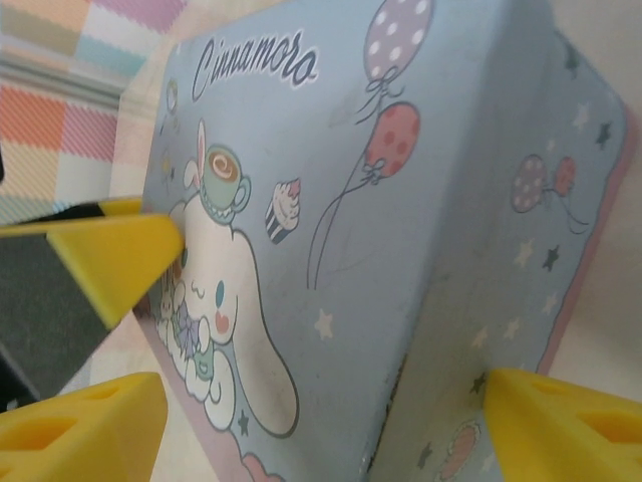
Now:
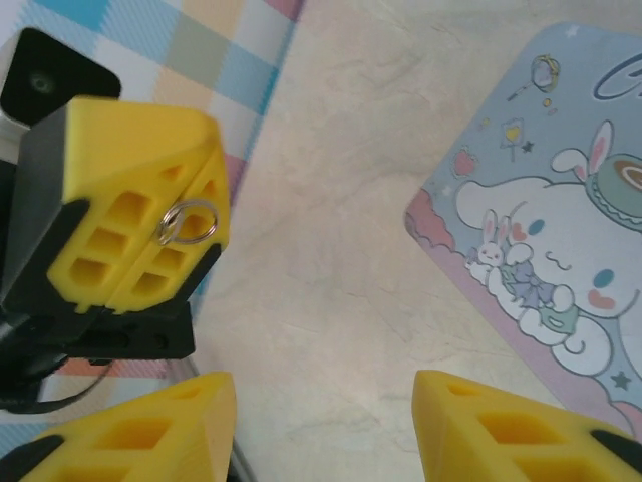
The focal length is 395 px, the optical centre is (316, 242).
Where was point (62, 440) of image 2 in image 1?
on the gripper
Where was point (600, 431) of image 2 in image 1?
on the gripper
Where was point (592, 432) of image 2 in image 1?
on the gripper
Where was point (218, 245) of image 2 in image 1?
moved
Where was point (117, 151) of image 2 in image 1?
out of view
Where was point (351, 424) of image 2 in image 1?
out of view
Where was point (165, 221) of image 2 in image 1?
out of view
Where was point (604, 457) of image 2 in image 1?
on the gripper
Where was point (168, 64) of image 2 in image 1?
out of view
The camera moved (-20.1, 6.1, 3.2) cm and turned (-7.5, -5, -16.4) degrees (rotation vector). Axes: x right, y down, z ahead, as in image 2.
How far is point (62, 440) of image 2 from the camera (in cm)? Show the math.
Match in image 1: it moves with the camera, so can't triangulate
Depth by eye ≈ 6.3 cm
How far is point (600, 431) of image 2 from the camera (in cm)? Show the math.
Match in image 1: it moves with the camera, so can't triangulate
Depth by eye ≈ 6.3 cm
